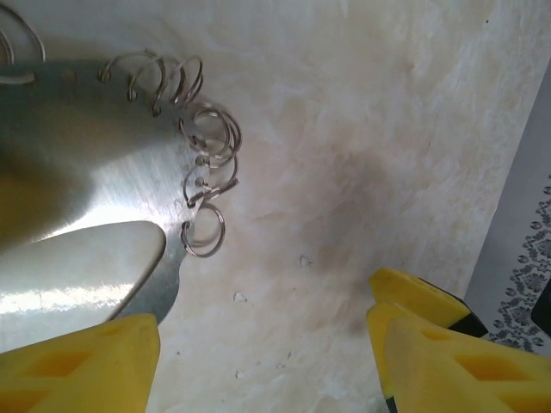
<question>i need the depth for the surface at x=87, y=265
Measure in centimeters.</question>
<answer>Approximately 12 cm.</answer>
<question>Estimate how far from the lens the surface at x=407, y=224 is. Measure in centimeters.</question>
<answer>Approximately 31 cm.</answer>
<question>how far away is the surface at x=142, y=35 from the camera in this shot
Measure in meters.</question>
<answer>Approximately 0.11 m.</answer>
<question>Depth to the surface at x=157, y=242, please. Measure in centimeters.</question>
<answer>Approximately 14 cm.</answer>
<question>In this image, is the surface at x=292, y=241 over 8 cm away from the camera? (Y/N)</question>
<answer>Y.</answer>
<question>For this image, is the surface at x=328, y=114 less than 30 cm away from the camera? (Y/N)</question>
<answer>Y.</answer>
